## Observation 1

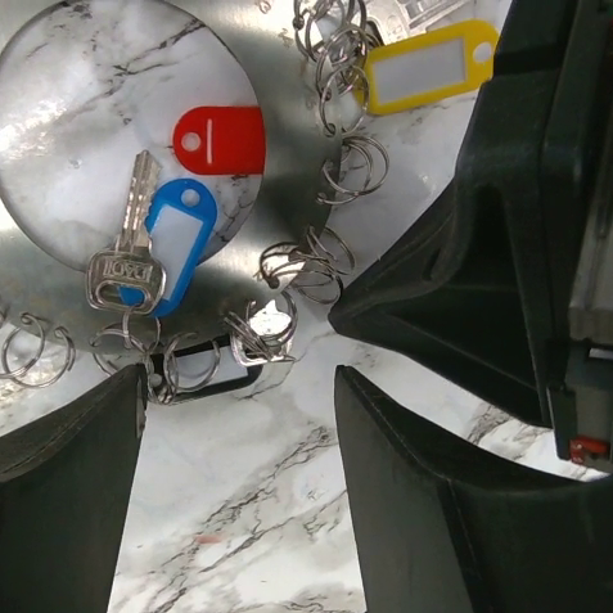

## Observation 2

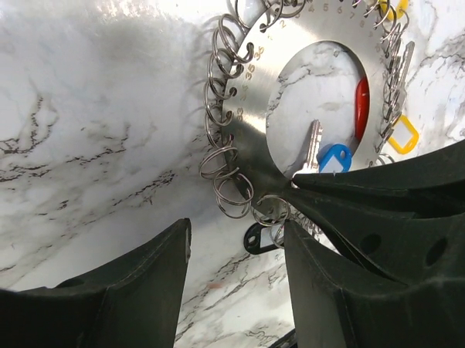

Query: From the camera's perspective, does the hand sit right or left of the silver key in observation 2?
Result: left
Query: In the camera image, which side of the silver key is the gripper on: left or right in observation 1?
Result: right
